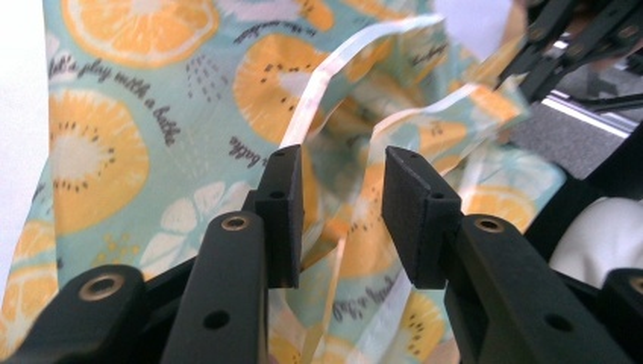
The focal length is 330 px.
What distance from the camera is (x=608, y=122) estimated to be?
3.650ft

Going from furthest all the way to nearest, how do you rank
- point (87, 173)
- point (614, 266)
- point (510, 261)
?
point (614, 266)
point (87, 173)
point (510, 261)

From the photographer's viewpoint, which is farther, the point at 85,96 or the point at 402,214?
the point at 85,96

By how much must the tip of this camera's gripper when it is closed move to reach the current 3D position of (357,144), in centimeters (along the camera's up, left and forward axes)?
(1.7, -1.6, 8.3)

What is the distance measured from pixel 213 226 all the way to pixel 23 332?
10.8 cm

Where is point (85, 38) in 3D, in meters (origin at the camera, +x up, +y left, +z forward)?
(0.069, 0.114, 0.157)

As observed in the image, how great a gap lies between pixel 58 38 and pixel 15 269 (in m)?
0.107

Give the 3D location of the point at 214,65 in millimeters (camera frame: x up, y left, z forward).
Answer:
(60, 55, 169)

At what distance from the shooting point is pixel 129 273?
0.060m

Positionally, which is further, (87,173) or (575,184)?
(575,184)

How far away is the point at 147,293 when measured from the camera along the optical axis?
61 mm

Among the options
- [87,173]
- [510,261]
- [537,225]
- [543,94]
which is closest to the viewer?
[510,261]

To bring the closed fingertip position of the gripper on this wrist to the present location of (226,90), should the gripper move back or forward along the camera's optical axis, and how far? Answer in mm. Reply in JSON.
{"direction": "forward", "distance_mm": 60}

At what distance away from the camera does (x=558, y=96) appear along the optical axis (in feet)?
3.720

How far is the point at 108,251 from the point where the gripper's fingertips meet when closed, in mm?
104

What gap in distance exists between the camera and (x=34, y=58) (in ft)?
0.696

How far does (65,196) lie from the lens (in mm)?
143

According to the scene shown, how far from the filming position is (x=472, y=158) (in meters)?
0.167

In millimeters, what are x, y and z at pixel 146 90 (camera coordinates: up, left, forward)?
(45, 86, 160)

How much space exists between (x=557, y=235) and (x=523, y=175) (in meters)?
0.184

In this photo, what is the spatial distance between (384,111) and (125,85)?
136mm

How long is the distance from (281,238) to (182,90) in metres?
0.117

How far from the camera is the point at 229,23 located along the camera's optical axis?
0.177m

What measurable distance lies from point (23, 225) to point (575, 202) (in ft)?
1.398

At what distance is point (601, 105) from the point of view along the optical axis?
110.4 cm

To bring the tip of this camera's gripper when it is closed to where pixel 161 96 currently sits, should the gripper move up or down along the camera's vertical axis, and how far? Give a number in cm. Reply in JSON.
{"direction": "up", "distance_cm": 3.8}

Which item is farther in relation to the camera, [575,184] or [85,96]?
[575,184]
